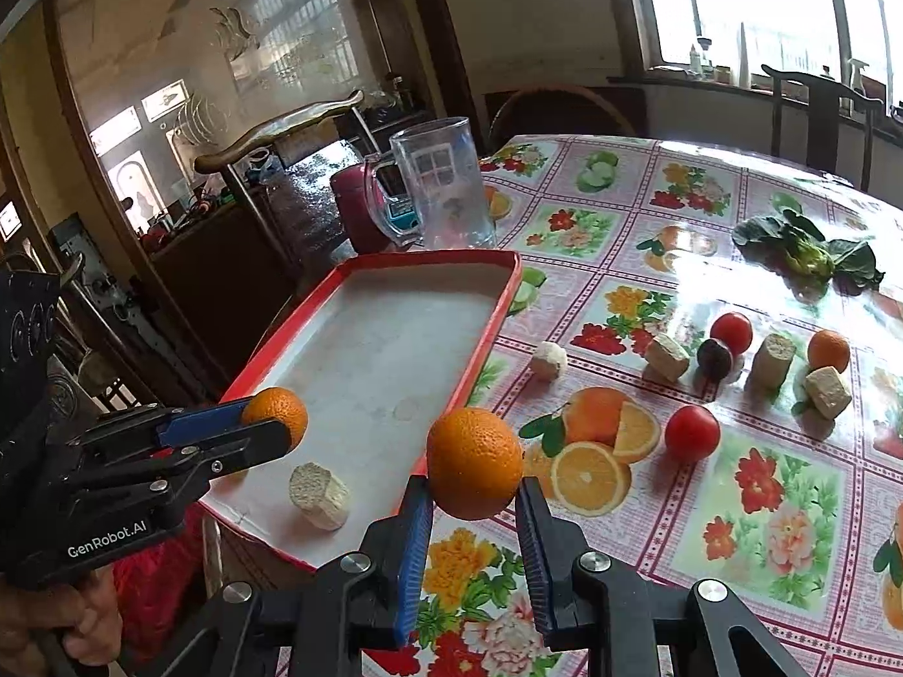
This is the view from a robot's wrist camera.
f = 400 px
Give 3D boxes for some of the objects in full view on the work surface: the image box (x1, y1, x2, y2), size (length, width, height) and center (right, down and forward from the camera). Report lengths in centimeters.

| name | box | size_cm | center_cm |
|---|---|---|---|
| red tomato | [665, 406, 721, 463] | [2.8, 2.5, 2.7] | [13.2, 5.3, 18.7] |
| dark purple round fruit | [696, 338, 733, 381] | [2.4, 1.7, 2.2] | [17.5, 1.2, 22.3] |

